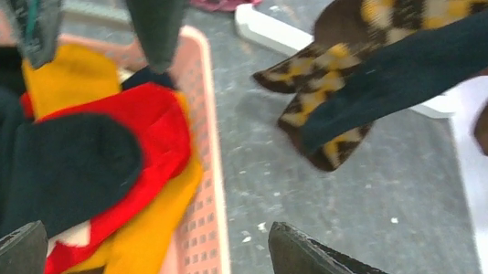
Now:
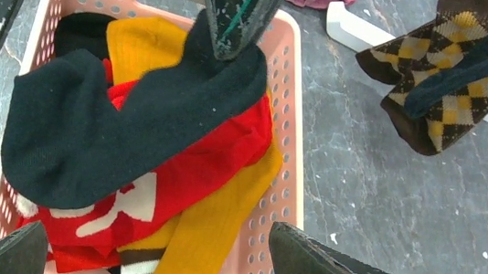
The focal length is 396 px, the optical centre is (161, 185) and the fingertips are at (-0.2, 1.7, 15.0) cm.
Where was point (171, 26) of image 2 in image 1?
[86, 51]
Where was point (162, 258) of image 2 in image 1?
out of view
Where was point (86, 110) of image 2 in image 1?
[9, 151]
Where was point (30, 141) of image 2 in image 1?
out of view
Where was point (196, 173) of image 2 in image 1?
[124, 195]
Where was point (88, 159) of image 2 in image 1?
[19, 199]
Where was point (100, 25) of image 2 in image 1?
[15, 57]
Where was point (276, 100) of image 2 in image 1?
[192, 112]
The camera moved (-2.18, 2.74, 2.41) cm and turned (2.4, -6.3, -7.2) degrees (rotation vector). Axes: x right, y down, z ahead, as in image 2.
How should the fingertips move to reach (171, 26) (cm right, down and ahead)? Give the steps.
Same point in image 1: (86, 51)
Lens distortion: small
With the camera's turn undone = (86, 51) rotated by (-2.4, 6.3, 7.2) degrees = (147, 65)
Parallax in y = 65 − 26 = 39 px
Pixels from centre = 65 − 185 = -120 px
Depth = (focal length × move down − pixels from centre × move ahead) ÷ parallax = (396 × 2.74 − (-120) × 2.41) ÷ 39 = (1085.04 − (-289.2)) ÷ 39 = 1374.24 ÷ 39 = 35.2 cm
Right of the camera = (x − centre x) × depth ÷ focal length = (171 − 161) × 35.2 ÷ 396 = 0.9 cm
Down from the camera = (y − centre y) × depth ÷ focal length = (26 − 185) × 35.2 ÷ 396 = -14.1 cm
From the fingertips = (right, down, depth) − fingertips = (0.9, -14.1, 35.2) − (-0.2, 1.7, 15.0) = (1.1, -15.8, 20.2) cm
If I closed now, would that point be between the fingertips? no
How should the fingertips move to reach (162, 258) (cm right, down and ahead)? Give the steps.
Same point in image 1: out of view, so can't triangulate
Depth ≈ 29.6 cm
Right of the camera = (x − centre x) × depth ÷ focal length = (162 − 161) × 29.6 ÷ 396 = 0.1 cm
Down from the camera = (y − centre y) × depth ÷ focal length = (258 − 185) × 29.6 ÷ 396 = 5.5 cm
From the fingertips = (right, down, depth) − fingertips = (0.1, 5.5, 29.6) − (-0.2, 1.7, 15.0) = (0.3, 3.8, 14.6) cm
If I closed now, would that point be between the fingertips? no
